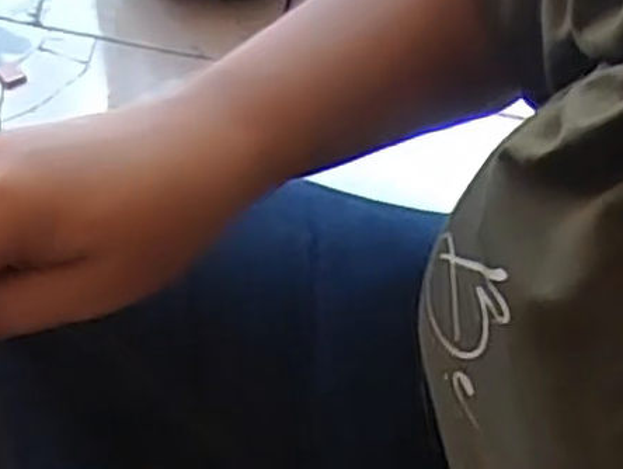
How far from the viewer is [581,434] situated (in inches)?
9.18

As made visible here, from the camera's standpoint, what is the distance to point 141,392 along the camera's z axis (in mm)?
404

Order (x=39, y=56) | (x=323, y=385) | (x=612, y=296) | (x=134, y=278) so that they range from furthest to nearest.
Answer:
1. (x=39, y=56)
2. (x=323, y=385)
3. (x=134, y=278)
4. (x=612, y=296)

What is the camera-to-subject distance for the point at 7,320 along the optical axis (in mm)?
252

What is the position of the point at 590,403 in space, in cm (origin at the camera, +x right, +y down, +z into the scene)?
(6.6, 4.0, 23.2)

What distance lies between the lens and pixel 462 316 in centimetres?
27.1

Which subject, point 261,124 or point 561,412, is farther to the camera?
point 261,124

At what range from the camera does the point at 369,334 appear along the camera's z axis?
426 mm

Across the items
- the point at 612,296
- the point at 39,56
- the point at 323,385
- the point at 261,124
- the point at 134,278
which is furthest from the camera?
the point at 39,56

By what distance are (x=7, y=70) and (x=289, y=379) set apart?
47.8 cm

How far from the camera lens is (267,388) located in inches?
16.41

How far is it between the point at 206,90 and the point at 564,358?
134 mm

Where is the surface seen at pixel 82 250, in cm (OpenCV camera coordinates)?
(-6.4, 0.5, 24.9)

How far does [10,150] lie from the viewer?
24.5 cm

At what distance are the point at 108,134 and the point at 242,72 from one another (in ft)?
0.188

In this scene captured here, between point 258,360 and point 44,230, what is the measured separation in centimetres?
18.8

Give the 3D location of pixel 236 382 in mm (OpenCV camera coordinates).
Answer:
(-34, 66, 414)

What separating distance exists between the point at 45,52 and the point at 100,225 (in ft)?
1.939

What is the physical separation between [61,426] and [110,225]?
17.9 cm

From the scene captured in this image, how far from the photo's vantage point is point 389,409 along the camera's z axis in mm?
426

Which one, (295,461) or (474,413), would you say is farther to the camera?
(295,461)

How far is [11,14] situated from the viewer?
2.664ft

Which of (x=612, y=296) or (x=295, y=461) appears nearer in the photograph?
(x=612, y=296)
